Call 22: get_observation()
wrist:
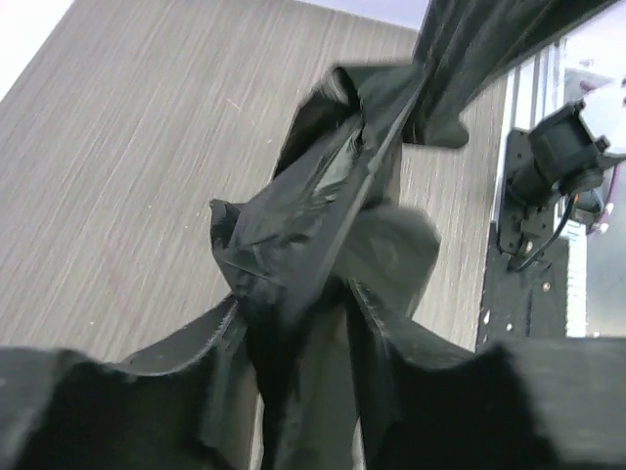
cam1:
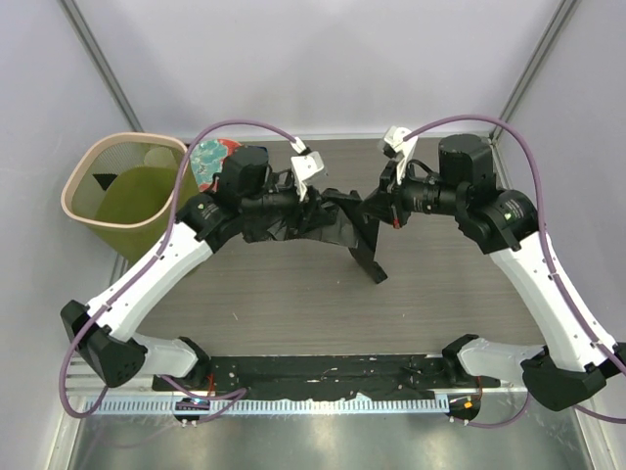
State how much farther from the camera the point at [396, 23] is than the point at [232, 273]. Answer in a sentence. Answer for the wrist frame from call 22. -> From the viewpoint, the point at [396, 23] is farther than the point at [232, 273] by approximately 516 millimetres.
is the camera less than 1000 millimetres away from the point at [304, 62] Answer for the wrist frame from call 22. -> yes
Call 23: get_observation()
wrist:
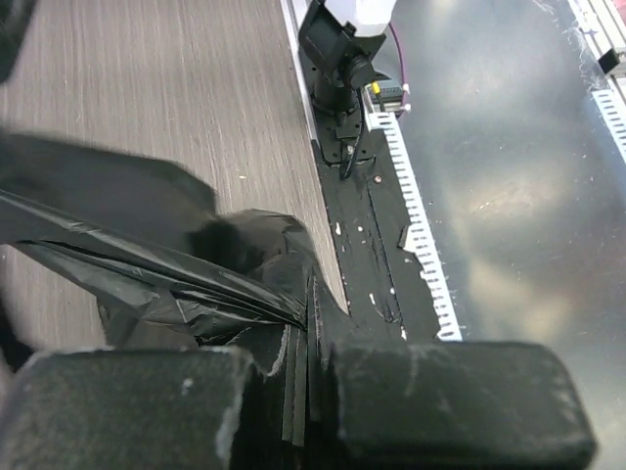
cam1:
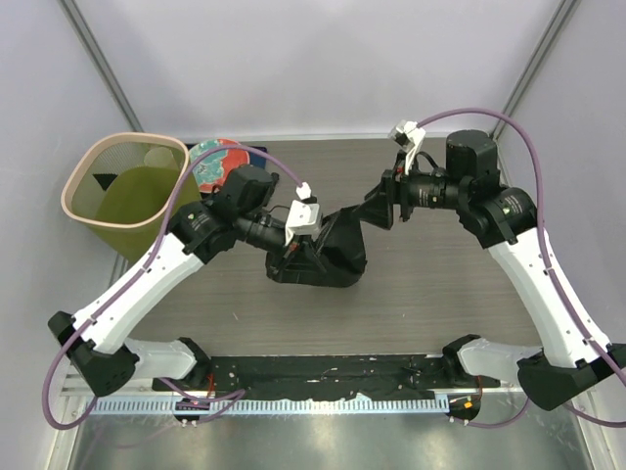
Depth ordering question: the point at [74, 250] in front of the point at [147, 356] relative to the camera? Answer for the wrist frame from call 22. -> no
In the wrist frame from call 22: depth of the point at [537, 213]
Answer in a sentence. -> The depth of the point at [537, 213] is 505 millimetres.
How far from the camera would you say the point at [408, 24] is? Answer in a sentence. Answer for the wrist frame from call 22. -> Looking through the camera, the point at [408, 24] is about 635 millimetres away.
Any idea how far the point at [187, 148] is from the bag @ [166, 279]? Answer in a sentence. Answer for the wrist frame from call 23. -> The straight-line distance between the point at [187, 148] and the bag @ [166, 279] is 420 millimetres.
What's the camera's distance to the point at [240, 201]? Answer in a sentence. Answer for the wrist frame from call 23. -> The distance between the lens and the point at [240, 201] is 479 millimetres.
